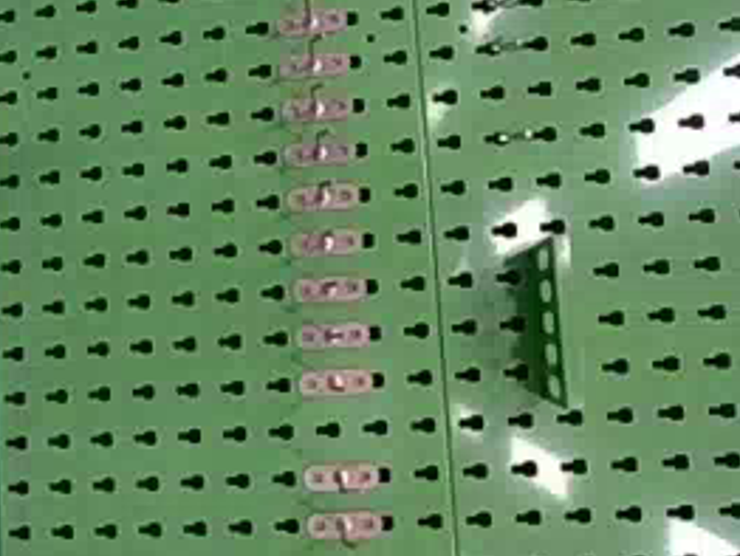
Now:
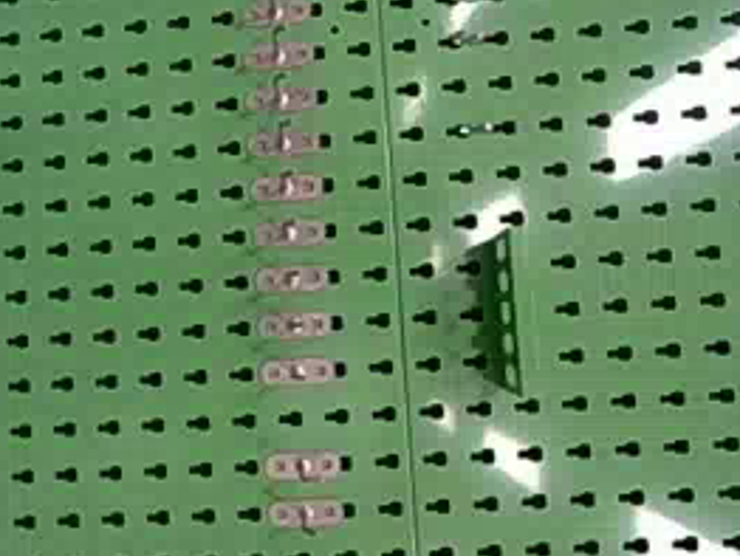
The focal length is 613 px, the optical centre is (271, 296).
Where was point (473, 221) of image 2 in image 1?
[512, 229]
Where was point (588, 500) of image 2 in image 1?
[635, 515]
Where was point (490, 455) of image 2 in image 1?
[532, 468]
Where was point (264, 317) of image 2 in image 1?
[301, 328]
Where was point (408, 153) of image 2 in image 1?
[445, 162]
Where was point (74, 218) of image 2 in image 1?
[110, 229]
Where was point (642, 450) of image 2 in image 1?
[691, 463]
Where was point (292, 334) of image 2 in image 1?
[329, 345]
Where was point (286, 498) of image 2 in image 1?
[324, 509]
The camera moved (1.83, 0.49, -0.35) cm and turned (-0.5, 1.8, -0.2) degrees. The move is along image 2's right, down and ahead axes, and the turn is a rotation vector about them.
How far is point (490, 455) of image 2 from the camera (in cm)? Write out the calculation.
Match in image 1: (532, 468)
Lens distortion: small
With the camera's turn undone = (532, 468) rotated by (0.5, -1.8, 0.2) degrees = (508, 461)
Shift in x = 508 - 490 = 18 px
Pixels from centre = 508 - 271 = 237 px
Depth = (focal length * move right - pixels from centre * move ahead) / shift = (613 * 1.83 - 237 * (-0.35)) / 18 = (1121.79 - (-82.95)) / 18 = 1204.74 / 18 = 66.9 cm
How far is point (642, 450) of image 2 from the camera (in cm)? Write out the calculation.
Match in image 1: (691, 463)
Lens distortion: small
With the camera's turn undone = (691, 463) rotated by (0.5, -1.8, 0.2) degrees = (662, 455)
Shift in x = 662 - 642 = 20 px
Pixels from centre = 662 - 271 = 391 px
Depth = (focal length * move right - pixels from centre * move ahead) / shift = (613 * 1.83 - 391 * (-0.35)) / 20 = (1121.79 - (-136.85)) / 20 = 1258.64 / 20 = 62.9 cm
